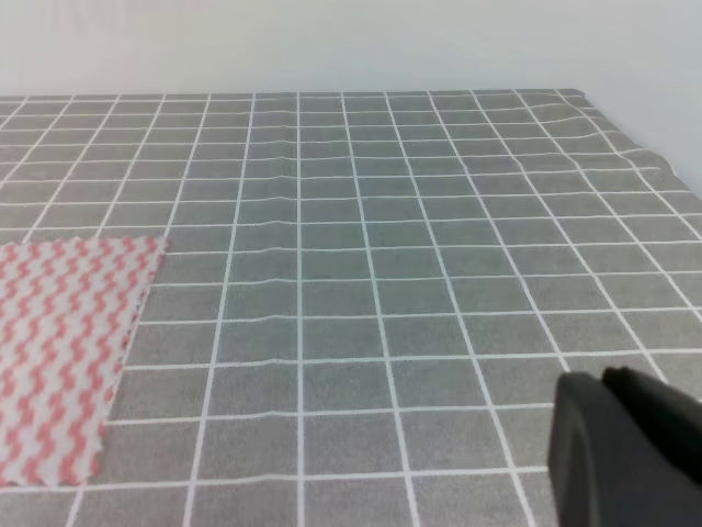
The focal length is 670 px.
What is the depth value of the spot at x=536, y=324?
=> around 14 in
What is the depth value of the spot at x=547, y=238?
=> around 17 in
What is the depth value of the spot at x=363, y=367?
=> around 13 in
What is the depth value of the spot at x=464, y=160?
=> around 21 in
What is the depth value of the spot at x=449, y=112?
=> around 24 in
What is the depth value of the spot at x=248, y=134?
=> around 22 in
